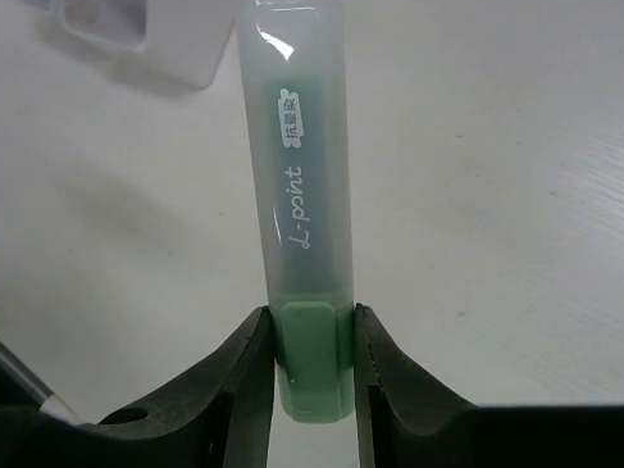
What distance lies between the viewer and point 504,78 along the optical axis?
316mm

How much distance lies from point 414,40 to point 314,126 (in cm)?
26.3

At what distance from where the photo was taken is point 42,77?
50.6 cm

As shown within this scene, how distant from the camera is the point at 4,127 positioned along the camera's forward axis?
0.523 meters

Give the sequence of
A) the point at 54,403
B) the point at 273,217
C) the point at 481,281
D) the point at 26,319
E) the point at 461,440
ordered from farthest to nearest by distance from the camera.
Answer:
the point at 26,319 > the point at 54,403 > the point at 481,281 > the point at 273,217 > the point at 461,440

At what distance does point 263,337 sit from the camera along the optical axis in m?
0.117

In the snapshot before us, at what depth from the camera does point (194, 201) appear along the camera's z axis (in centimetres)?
40.8

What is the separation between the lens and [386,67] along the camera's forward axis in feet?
1.155

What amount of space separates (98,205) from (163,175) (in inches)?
2.95

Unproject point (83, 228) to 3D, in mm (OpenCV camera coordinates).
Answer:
(-202, -4, 458)

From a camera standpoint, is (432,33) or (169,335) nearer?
(432,33)

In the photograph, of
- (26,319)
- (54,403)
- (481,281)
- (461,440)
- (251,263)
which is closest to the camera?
(461,440)

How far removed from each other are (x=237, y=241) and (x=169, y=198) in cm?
7.7

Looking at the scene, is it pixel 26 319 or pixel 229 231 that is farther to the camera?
pixel 26 319

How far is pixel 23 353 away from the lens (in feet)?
1.546

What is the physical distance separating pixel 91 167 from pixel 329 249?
398 mm

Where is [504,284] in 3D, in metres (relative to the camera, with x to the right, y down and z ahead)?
(0.116, 0.030, 0.300)

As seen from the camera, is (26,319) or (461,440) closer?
(461,440)

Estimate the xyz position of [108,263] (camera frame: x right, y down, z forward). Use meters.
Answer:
(-0.174, 0.026, 0.440)

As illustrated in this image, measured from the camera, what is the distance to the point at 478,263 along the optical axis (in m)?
0.308

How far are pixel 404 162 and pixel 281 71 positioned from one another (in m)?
0.236

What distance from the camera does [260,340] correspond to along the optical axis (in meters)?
0.115

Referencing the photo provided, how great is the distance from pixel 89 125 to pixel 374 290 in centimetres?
31.1
